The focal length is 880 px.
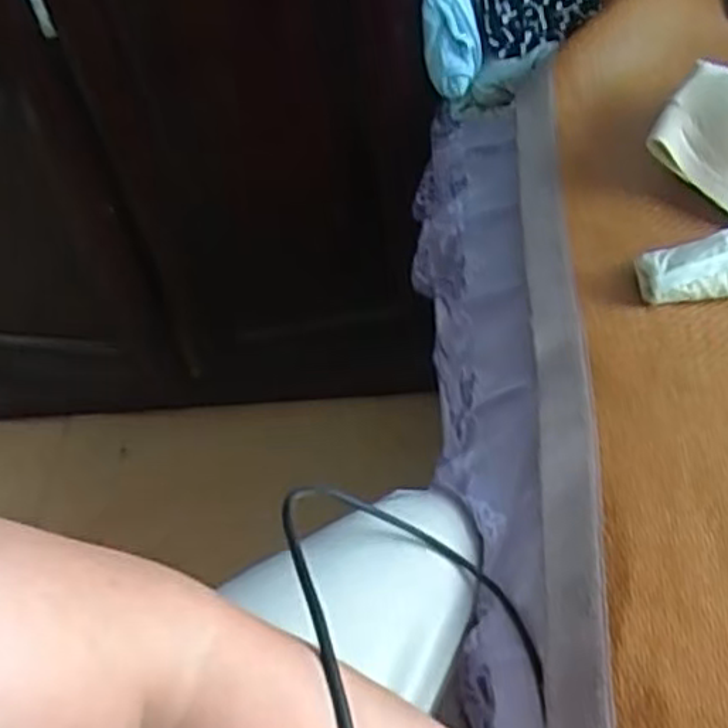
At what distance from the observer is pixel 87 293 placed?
1.221 metres

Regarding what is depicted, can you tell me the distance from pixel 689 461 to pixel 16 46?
2.273 feet

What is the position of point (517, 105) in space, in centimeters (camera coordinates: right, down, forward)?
(15.9, -26.7, 87.6)

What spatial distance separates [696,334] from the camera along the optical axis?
63.7 centimetres

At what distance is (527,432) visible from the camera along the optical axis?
637 mm

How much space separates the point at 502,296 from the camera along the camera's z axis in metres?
0.738

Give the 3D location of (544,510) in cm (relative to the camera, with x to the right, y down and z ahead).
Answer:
(12.2, 9.6, 59.2)

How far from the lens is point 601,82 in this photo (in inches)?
32.10

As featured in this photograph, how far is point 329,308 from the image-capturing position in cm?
121.2

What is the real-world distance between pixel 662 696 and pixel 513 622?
10.9cm

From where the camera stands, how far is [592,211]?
0.740m

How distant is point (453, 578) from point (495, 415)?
138 mm

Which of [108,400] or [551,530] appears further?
[108,400]

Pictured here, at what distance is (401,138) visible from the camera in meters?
1.035

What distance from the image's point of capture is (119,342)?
4.100ft

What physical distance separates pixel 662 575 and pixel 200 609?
31.6 centimetres

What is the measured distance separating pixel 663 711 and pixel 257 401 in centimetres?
92.4

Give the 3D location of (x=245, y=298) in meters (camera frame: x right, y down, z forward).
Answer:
(-0.154, -0.092, 1.213)

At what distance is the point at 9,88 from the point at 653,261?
0.657 metres

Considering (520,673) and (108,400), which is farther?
(108,400)
